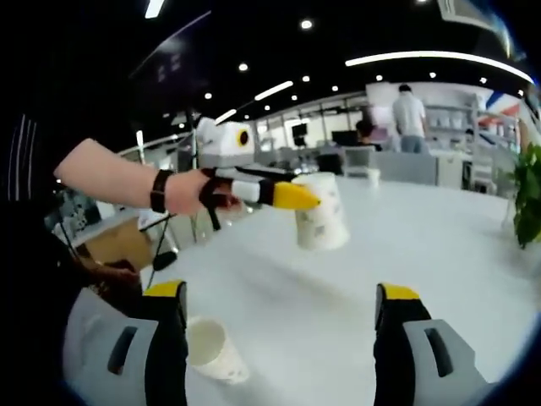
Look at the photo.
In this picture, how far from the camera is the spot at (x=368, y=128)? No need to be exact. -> 1841 millimetres.
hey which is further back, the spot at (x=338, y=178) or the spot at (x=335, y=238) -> The spot at (x=338, y=178).
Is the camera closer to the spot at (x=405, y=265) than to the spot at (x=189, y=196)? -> No.
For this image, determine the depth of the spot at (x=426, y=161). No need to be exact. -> 732 millimetres.
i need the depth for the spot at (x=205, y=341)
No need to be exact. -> 160 millimetres.
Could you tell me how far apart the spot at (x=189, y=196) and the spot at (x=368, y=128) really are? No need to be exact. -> 2214 millimetres.
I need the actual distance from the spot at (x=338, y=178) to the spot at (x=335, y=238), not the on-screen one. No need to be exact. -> 986 millimetres.
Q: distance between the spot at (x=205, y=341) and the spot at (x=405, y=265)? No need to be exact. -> 399 millimetres.
